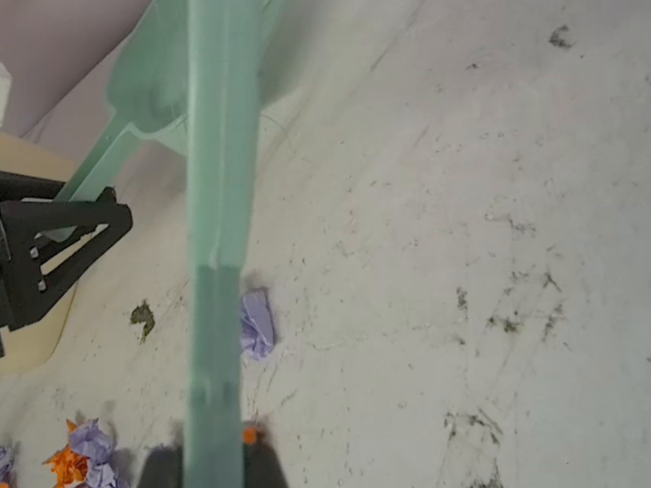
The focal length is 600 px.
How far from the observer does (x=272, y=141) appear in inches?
14.38

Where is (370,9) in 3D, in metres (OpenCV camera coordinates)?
(0.024, -0.124, 0.334)

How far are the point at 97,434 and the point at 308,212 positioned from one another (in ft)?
0.693

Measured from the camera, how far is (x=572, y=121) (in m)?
0.251

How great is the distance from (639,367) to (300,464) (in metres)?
0.150

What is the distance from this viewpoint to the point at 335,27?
0.348 m

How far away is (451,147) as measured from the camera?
0.928 ft

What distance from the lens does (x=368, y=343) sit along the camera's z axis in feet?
0.955

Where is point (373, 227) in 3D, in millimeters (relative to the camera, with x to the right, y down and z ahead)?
(20, -9, 303)

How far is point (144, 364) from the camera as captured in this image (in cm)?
40.6

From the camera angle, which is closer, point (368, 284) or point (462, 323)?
point (462, 323)

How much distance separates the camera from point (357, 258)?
1.003 ft

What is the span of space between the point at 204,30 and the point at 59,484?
0.403 m

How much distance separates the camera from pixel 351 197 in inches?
12.41

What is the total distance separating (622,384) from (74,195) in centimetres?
27.1

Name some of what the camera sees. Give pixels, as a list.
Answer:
- mint-green brush (221, 83)

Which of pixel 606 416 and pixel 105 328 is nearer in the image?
pixel 606 416

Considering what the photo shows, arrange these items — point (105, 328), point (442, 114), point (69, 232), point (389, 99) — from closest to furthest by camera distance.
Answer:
point (442, 114)
point (389, 99)
point (69, 232)
point (105, 328)
